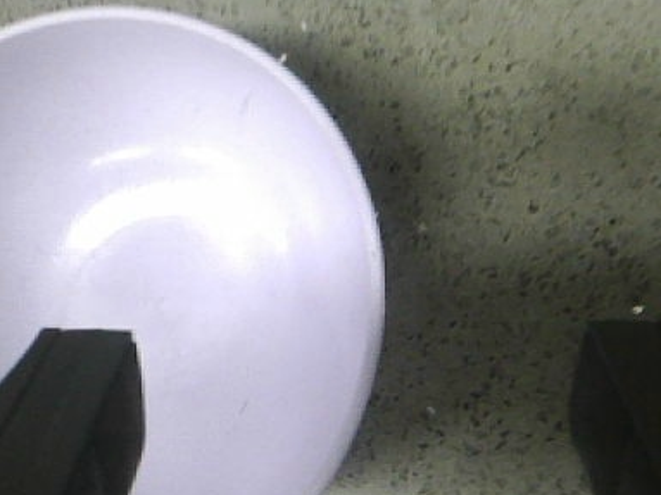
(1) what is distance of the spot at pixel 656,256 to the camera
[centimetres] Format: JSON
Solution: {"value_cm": 22.6}
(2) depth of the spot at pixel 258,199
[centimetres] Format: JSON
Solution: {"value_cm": 22.4}
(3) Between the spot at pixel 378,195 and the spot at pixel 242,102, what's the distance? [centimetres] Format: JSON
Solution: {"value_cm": 5.2}
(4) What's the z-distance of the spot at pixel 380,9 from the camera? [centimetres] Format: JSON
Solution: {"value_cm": 25.0}
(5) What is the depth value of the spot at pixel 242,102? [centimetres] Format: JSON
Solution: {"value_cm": 20.9}
